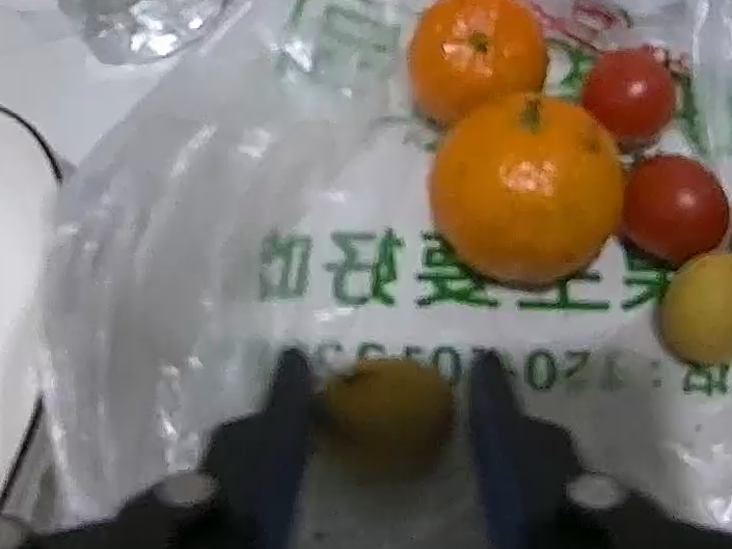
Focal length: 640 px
what depth is the orange at (525, 177) at
Answer in a sentence. Its depth is about 12.8 cm.
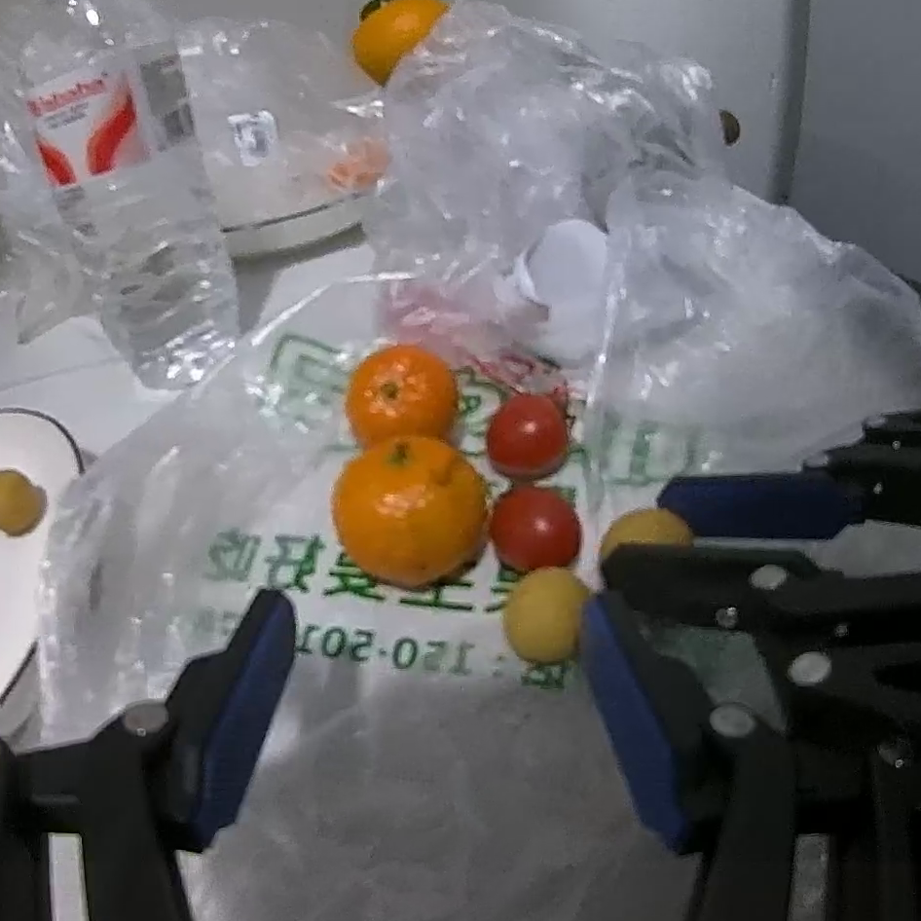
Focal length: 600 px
what depth is the orange at (407, 499) at
Answer in a sentence. Its depth is about 15.9 cm.
